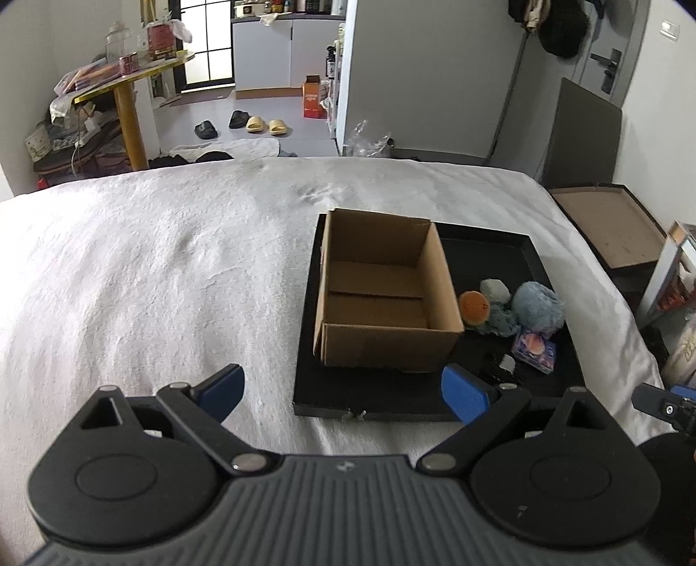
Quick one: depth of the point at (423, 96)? 1355 mm
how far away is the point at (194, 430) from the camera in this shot 69 mm
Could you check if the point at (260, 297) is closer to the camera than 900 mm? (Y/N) Y
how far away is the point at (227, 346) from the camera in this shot 377 mm
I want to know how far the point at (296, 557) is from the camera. 36 mm
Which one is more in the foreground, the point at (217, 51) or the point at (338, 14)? The point at (338, 14)
